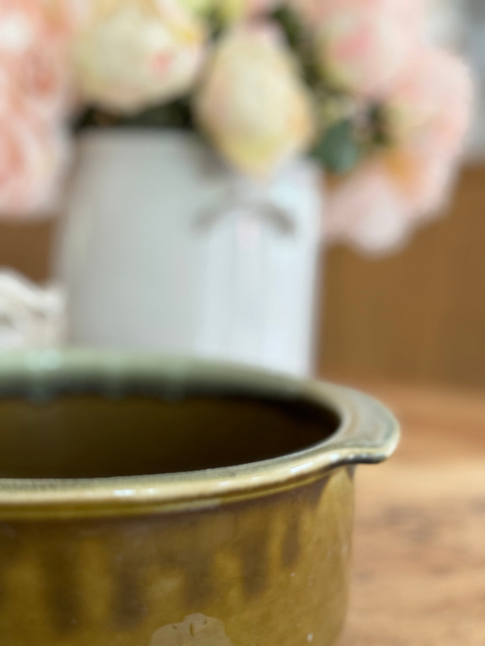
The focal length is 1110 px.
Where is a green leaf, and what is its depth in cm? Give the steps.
Location: (339, 148)
Edges: (335, 172), (343, 120)
Size in the image = √((343 - 335)² + (172 - 120)²) = 53 px
Physical size ≈ 3.1 cm
Distance = focal length · physical size / size in the image = 1110 · 3.1 / 53 = 64.9 cm
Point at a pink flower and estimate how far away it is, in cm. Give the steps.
Location: (411, 155)
Edges: (362, 245), (459, 60)
Size in the image = √((459 - 362)² + (245 - 60)²) = 209 px
Physical size ≈ 13.0 cm
Distance = focal length · physical size / size in the image = 1110 · 13.0 / 209 = 69.0 cm
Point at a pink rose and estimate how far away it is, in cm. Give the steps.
Location: (255, 100)
Edges: (243, 26), (267, 173)
Size in the image = √((267 - 243)² + (173 - 26)²) = 149 px
Physical size ≈ 8.0 cm
Distance = focal length · physical size / size in the image = 1110 · 8.0 / 149 = 59.6 cm
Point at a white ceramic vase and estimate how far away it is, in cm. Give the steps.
Location: (189, 253)
Edges: (68, 206), (314, 301)
Size in the image = √((314 - 68)² + (301 - 206)²) = 264 px
Physical size ≈ 15.1 cm
Distance = focal length · physical size / size in the image = 1110 · 15.1 / 264 = 63.5 cm
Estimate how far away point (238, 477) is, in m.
0.334
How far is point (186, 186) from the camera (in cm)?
62.6
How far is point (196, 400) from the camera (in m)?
0.440
